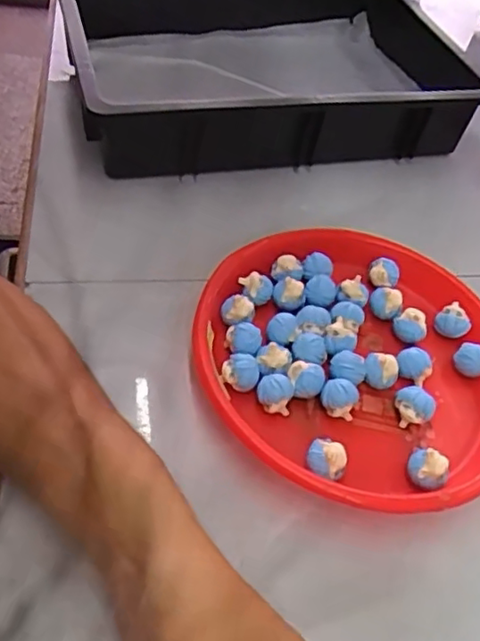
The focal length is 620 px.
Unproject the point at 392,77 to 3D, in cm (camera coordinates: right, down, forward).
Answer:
(20.8, -33.1, 80.6)

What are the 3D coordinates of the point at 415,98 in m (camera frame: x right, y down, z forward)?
(0.181, -0.228, 0.611)

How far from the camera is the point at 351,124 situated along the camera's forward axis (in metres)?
0.623

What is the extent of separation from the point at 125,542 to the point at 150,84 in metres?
0.527

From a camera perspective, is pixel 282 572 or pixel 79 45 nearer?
pixel 282 572

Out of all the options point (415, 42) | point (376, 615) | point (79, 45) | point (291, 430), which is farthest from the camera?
point (415, 42)

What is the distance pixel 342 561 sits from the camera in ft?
1.359

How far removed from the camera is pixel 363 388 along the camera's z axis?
1.596 ft

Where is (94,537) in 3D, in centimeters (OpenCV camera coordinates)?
(-7.9, 11.7, 35.1)

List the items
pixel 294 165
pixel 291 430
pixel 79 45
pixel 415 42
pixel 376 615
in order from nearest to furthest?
pixel 376 615 < pixel 291 430 < pixel 79 45 < pixel 294 165 < pixel 415 42

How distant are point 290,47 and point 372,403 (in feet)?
1.839

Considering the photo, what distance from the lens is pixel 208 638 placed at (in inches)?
11.74

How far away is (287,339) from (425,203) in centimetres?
30.1

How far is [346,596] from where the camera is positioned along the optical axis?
402 millimetres

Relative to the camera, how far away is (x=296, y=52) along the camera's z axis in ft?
2.731

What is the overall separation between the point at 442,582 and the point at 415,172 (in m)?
0.447

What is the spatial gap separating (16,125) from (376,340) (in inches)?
60.40

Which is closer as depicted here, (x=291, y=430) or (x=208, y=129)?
(x=291, y=430)

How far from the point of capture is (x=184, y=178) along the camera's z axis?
61.2 centimetres

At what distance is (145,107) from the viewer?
0.546 m

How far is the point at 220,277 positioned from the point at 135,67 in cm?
33.7

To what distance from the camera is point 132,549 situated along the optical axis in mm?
330

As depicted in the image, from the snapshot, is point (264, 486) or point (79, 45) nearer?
point (264, 486)
